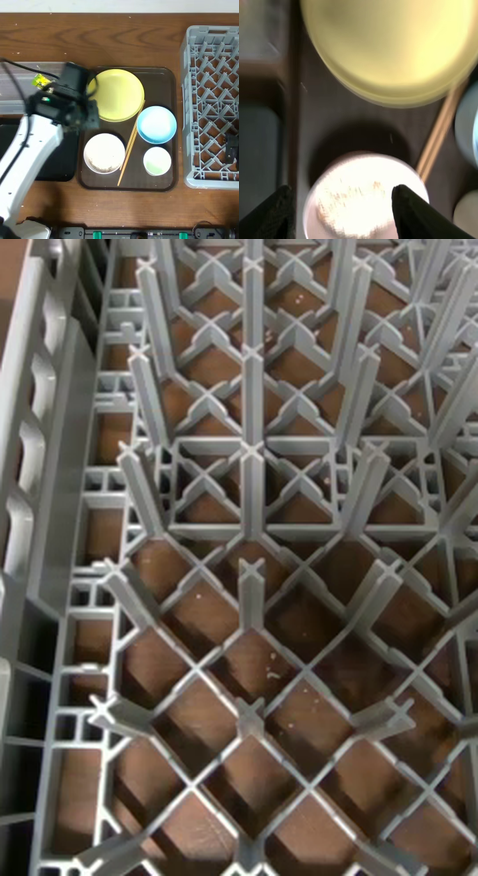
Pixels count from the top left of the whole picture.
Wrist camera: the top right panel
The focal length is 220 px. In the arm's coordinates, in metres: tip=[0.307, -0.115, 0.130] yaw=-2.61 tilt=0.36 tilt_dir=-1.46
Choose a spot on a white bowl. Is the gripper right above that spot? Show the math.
White bowl: at (363, 200)
Where the gripper would land: (321, 135)
Offset right in the picture ~ 0.047 m
Offset up in the picture ~ -0.075 m
Picture right, in the arm's axes = (cos(yaw), sin(yaw)) = (cos(-2.61), sin(-2.61)) = (-0.862, -0.507)
Picture up, in the arm's axes = (-sin(yaw), cos(yaw)) = (0.507, -0.862)
Move = offset right * picture right + offset up * picture up = 0.047 * (-0.862, -0.507) + (-0.075) * (0.507, -0.862) = (-0.079, 0.041) m
New position = tip + move = (0.307, -0.115) + (-0.079, 0.041) = (0.228, -0.074) m
Distance to move = sqrt((-0.079)**2 + 0.041**2) = 0.089 m
Lined up (within 0.02 m)? 0.089 >= 0.02, so no
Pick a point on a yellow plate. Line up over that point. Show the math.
Yellow plate: at (396, 46)
Where the gripper would land: (321, 135)
Offset right in the picture ~ 0.078 m
Offset up in the picture ~ 0.092 m
Picture right, in the arm's axes = (cos(yaw), sin(yaw)) = (cos(-2.61), sin(-2.61)) = (-0.862, -0.507)
Picture up, in the arm's axes = (-sin(yaw), cos(yaw)) = (0.507, -0.862)
Move = offset right * picture right + offset up * picture up = 0.078 * (-0.862, -0.507) + 0.092 * (0.507, -0.862) = (-0.021, -0.119) m
New position = tip + move = (0.307, -0.115) + (-0.021, -0.119) = (0.286, -0.234) m
Distance to move = sqrt((-0.021)**2 + (-0.119)**2) = 0.121 m
Lined up before moving (within 0.02 m)? 0.121 >= 0.02, so no
